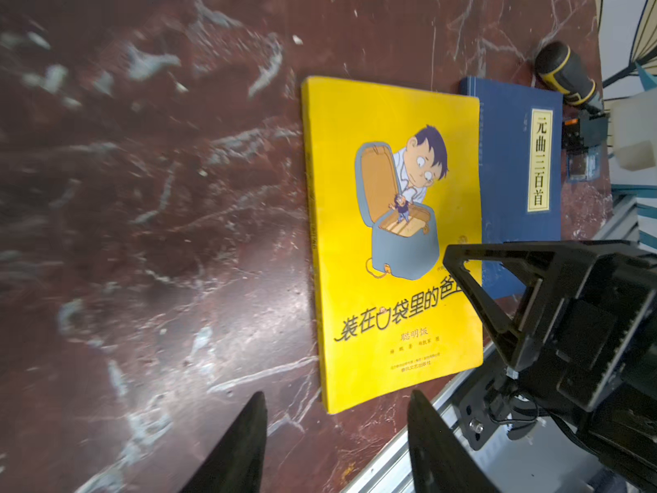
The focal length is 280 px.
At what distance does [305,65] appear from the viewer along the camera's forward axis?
0.583ft

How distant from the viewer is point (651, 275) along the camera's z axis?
0.114 meters

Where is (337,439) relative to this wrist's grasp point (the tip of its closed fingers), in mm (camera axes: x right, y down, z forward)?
(5, 95, 127)

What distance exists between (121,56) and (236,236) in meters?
0.099

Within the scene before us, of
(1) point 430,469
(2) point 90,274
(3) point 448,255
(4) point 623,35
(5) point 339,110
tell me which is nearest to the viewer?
(1) point 430,469

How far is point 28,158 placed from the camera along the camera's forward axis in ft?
0.424

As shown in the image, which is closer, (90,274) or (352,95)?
(90,274)

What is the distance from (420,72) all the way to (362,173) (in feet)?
0.326

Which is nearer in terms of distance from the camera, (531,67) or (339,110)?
(339,110)

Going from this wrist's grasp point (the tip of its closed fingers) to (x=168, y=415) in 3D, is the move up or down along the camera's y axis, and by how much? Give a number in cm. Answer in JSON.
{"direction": "down", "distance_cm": 4.3}

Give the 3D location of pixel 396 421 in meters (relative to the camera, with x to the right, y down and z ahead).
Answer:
(0.061, 0.147, 0.247)

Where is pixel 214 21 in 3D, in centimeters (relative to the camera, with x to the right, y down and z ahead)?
(-6.2, -11.6, 15.3)

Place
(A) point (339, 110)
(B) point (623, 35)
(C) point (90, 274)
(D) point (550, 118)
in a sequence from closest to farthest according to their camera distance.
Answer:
(C) point (90, 274) → (A) point (339, 110) → (D) point (550, 118) → (B) point (623, 35)

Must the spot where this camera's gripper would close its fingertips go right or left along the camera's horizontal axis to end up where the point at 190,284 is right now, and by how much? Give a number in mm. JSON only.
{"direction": "left", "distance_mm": 83}

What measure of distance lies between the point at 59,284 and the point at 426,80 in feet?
0.877

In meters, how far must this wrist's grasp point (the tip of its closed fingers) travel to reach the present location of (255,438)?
0.028

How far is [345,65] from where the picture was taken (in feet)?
0.621

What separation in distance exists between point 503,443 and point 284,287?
322 millimetres

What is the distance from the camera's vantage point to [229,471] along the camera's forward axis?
64 millimetres

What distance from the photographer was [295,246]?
190mm

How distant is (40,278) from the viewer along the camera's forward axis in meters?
0.136

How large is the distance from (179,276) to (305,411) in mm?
129

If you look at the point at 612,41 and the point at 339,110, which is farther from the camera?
the point at 612,41

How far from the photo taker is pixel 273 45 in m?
0.168

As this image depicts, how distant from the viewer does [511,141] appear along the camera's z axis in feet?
0.831

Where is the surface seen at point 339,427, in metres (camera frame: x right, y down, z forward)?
(0.009, 0.136, 0.221)

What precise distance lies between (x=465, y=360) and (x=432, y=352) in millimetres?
39
